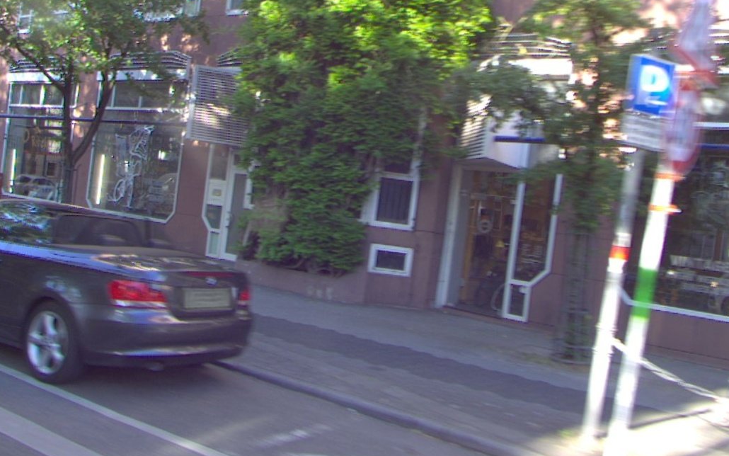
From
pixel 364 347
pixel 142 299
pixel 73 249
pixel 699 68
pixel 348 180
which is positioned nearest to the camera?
pixel 699 68

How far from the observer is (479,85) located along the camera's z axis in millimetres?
8522

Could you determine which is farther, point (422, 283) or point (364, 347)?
point (422, 283)

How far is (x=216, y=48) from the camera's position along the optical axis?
57.0 ft

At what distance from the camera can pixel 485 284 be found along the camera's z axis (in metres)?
14.0

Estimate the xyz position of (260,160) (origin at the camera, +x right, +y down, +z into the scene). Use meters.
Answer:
(-2.04, -1.28, 13.65)

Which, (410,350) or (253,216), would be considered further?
(253,216)

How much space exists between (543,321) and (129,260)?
856 cm

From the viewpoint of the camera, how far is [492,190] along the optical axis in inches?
568

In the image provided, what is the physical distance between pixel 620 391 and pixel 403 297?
5.14 m

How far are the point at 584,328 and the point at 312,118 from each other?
5.91 m

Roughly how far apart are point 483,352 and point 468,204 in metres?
4.78

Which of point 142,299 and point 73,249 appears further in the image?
point 73,249

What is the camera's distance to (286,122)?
1305cm

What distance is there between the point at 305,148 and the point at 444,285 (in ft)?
12.0

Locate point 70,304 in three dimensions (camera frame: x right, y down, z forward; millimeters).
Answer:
(-2209, 553, 5207)

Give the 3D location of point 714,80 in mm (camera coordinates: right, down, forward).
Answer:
(2276, -923, 4584)

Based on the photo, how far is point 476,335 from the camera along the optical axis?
11011 millimetres

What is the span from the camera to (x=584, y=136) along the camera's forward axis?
29.8 feet

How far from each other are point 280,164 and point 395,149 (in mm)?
2329

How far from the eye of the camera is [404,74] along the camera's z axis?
1220 centimetres

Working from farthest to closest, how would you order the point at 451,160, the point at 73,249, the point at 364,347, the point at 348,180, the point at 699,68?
1. the point at 451,160
2. the point at 348,180
3. the point at 364,347
4. the point at 73,249
5. the point at 699,68

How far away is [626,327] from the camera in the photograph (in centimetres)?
1148
